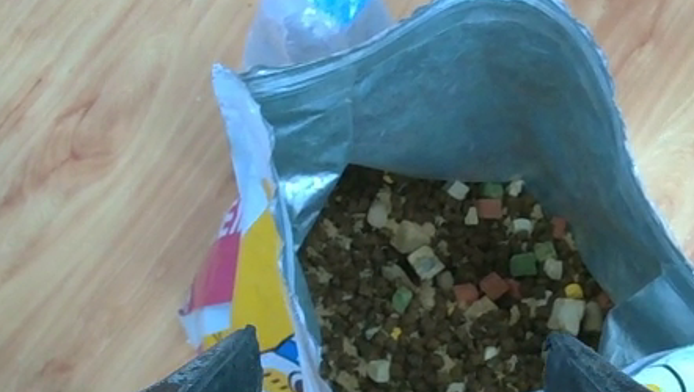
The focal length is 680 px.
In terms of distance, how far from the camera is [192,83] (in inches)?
21.21

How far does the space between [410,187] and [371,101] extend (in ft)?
0.416

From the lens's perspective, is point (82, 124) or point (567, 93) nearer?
point (567, 93)

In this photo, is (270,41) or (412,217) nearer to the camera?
(270,41)

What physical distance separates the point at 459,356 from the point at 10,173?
1.212ft

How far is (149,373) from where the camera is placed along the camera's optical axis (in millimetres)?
497

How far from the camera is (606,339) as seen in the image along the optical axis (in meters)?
0.286

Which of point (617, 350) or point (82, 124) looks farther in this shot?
point (82, 124)

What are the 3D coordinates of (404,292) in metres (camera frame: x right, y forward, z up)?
(0.034, 0.387, -0.056)

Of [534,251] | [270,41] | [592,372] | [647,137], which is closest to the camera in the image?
[592,372]

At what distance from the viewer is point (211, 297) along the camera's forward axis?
363 millimetres

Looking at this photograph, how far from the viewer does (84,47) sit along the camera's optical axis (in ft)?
1.808

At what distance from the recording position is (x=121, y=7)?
556 millimetres

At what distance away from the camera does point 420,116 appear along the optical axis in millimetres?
305

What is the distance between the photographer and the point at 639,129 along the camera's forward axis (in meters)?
0.505

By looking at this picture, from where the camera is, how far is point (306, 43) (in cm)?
31.2

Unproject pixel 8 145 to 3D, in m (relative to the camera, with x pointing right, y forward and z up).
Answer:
(-0.253, 0.540, 0.037)

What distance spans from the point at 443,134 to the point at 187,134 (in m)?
0.263

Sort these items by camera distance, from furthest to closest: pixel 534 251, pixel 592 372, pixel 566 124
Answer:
pixel 534 251 > pixel 566 124 > pixel 592 372

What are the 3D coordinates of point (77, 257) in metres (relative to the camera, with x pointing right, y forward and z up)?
(-0.198, 0.519, -0.047)

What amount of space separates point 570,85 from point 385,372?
0.604 feet

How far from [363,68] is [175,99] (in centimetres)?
31.5

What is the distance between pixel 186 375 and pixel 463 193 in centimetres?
30.0
